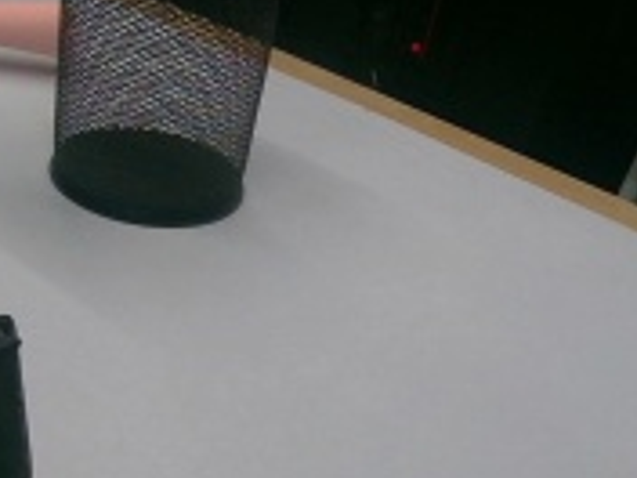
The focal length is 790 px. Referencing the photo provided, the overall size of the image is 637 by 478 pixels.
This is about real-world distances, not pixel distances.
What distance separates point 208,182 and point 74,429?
5.25 inches

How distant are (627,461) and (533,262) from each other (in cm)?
12.8

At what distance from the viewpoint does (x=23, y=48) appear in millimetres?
422

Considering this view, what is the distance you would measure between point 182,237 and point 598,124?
1.556 m

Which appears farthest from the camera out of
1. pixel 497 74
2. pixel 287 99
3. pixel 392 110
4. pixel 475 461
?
pixel 497 74

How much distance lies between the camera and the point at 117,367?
237mm

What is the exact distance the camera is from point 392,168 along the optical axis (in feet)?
1.392

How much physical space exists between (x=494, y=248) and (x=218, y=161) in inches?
5.35

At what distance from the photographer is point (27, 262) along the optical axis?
274 millimetres

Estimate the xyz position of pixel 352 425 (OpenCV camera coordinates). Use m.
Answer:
(0.011, 0.057, 0.238)

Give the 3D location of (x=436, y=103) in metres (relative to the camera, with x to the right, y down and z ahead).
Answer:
(0.302, -0.346, 2.057)

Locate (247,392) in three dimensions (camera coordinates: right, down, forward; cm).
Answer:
(-2.2, 4.8, 24.0)

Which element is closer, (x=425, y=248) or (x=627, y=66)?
(x=425, y=248)

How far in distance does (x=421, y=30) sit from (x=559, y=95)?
0.461 metres

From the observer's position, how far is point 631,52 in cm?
163.3

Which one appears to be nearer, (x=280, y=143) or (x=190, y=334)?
(x=190, y=334)

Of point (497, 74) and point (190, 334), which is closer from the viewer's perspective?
point (190, 334)

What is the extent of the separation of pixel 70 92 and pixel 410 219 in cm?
16.2

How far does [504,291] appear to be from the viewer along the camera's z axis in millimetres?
333

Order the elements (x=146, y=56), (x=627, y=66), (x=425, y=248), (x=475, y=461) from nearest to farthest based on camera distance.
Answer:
(x=475, y=461) → (x=146, y=56) → (x=425, y=248) → (x=627, y=66)

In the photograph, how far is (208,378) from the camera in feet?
0.793

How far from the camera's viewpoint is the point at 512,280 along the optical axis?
1.127ft

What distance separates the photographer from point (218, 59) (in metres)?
0.292
